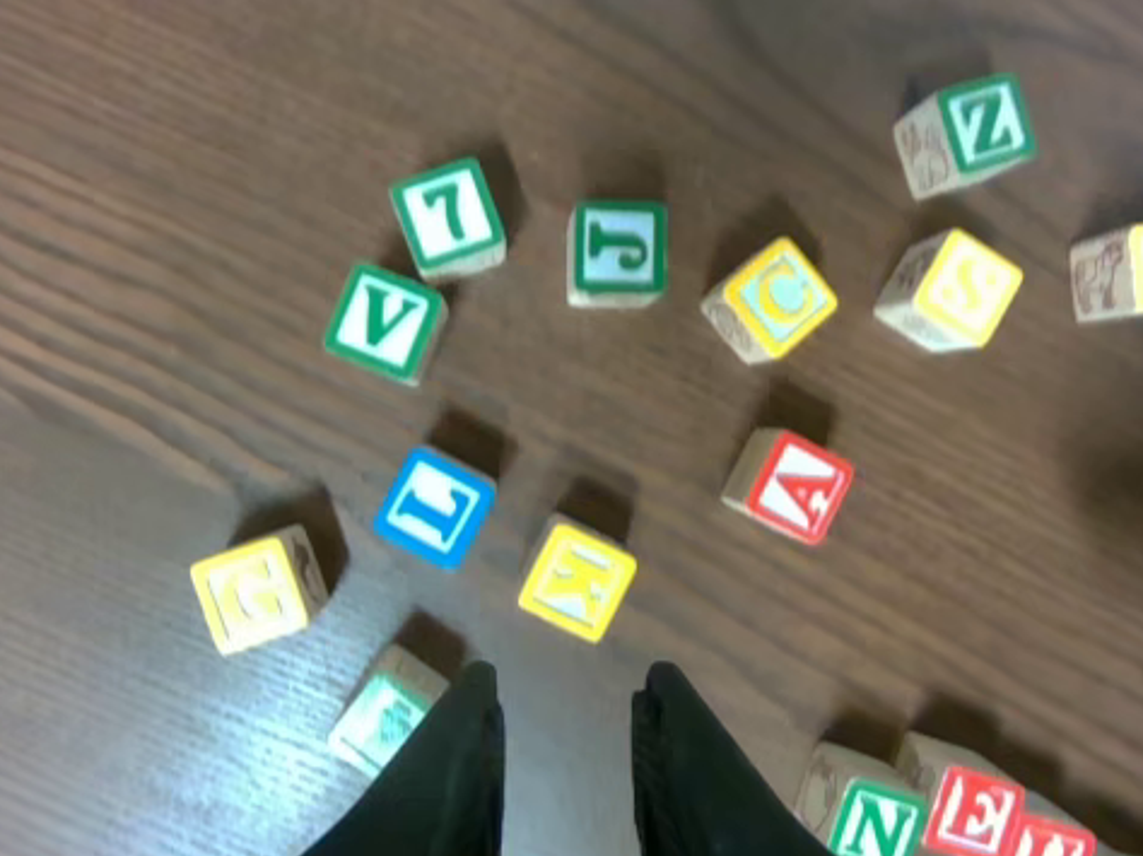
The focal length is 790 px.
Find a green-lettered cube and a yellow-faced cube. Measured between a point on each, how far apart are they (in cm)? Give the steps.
Green-lettered cube: at (618, 227), depth ≈ 25.4 cm
Yellow-faced cube: at (582, 570), depth ≈ 25.5 cm
Difference across the image ≈ 11.2 cm
Depth difference = 25.5 - 25.4 = 0.1 cm
Total distance = √(difference across the image² + depth difference²) = √(11.2² + 0.1²) = 11.2 cm
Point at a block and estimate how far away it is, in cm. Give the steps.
Pixel: (768, 305)
Edges: (740, 269), (800, 341)
Apparent size = √((800 - 740)² + (341 - 269)²) = 94 px
Actual size ≈ 3.1 cm
Distance = focal length · actual size / apparent size = 790 · 3.1 / 94 = 26.1 cm
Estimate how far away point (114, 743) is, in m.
0.273
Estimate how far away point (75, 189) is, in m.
0.271
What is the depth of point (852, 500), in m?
0.292
